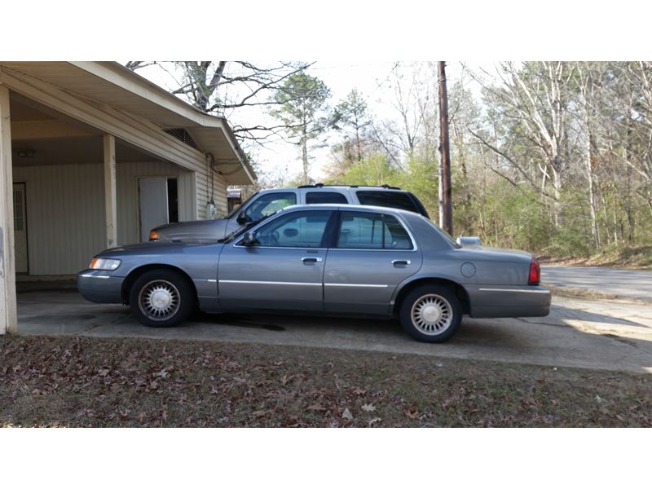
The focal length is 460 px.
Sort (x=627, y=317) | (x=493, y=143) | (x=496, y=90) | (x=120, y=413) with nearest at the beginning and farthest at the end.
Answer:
(x=120, y=413), (x=627, y=317), (x=496, y=90), (x=493, y=143)

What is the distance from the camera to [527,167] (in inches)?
1174

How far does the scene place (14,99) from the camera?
6148 millimetres

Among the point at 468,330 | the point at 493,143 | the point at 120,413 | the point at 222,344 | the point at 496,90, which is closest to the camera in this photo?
the point at 120,413

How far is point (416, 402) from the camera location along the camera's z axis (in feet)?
13.1

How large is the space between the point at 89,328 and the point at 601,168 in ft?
65.1

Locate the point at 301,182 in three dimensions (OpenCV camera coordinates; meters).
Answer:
(-2.05, -5.13, 37.66)

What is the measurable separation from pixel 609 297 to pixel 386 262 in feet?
23.2

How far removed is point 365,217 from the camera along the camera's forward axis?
553 centimetres

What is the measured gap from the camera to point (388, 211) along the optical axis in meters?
5.55

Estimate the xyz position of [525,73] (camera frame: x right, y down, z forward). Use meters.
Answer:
(10.14, -8.69, 23.27)

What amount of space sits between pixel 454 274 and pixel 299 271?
1766 millimetres

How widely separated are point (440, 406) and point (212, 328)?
9.76 feet

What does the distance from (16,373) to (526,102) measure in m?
25.4

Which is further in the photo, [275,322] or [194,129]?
[194,129]

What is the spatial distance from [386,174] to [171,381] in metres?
25.9

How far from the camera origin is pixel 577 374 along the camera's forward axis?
4469 millimetres

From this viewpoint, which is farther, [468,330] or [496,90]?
[496,90]

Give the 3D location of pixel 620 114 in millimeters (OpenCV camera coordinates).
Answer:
(12241, -5401, 19000)

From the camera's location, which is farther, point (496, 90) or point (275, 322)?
point (496, 90)

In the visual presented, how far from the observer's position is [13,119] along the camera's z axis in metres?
7.95

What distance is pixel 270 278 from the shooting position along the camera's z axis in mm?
5379

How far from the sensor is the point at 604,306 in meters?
8.75
